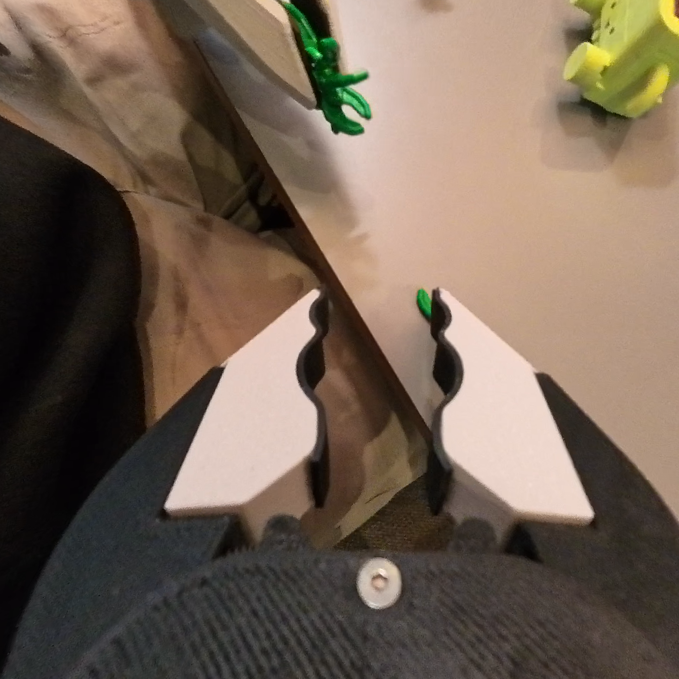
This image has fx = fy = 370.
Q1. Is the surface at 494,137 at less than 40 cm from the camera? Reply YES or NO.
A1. YES

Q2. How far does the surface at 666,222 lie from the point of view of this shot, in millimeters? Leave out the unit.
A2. 164

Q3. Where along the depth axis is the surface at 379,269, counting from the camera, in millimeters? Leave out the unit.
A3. 167

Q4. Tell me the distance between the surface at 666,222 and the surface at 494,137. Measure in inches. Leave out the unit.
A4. 3.7

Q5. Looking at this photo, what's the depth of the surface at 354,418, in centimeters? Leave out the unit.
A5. 20.5

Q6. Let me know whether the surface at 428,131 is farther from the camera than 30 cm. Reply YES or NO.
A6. NO

